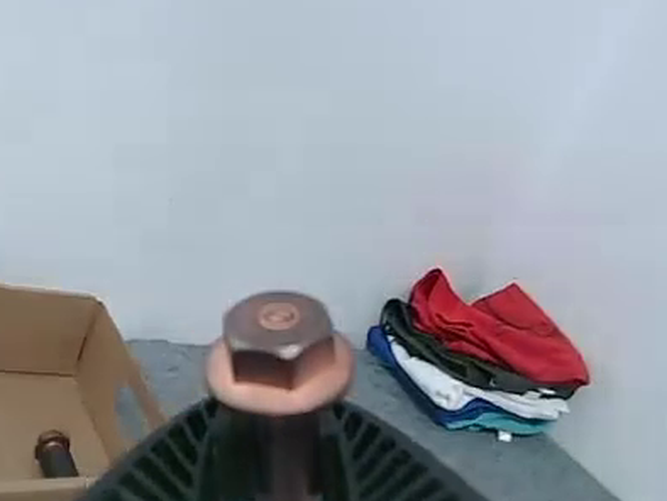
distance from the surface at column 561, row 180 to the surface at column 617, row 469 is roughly 30.5cm
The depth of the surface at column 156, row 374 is 60.3cm.
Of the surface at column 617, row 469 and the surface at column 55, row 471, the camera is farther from the surface at column 617, row 469.
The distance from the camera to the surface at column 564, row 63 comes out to 79.1cm.
